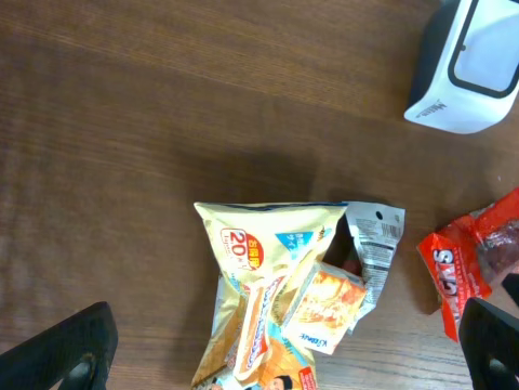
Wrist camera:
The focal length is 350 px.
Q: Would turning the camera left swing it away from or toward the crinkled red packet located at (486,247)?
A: away from
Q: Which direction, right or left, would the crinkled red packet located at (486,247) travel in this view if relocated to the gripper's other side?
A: left
